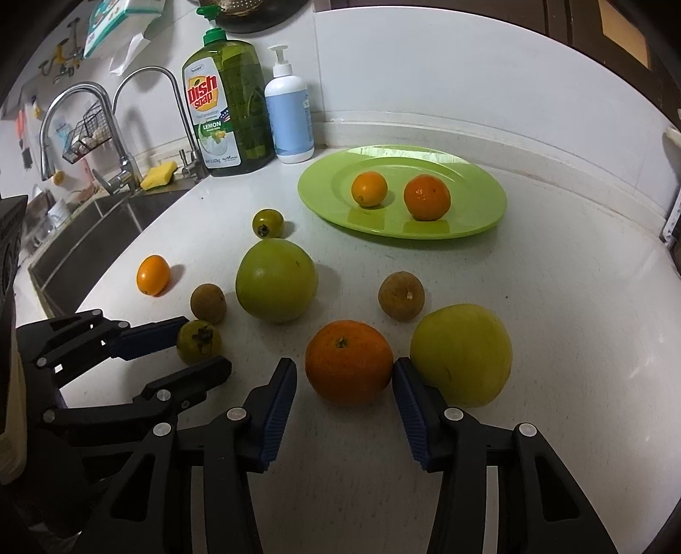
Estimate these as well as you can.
distance between the spot at 236,315 and the spot at 441,294 (inches):
5.6
camera-to-spot at 228,276 distance (inches):
7.8
the spot at 422,353 vs the spot at 441,294 closest:
spot at 422,353
the spot at 422,353 to the spot at 467,139 straight line (inches):
14.0
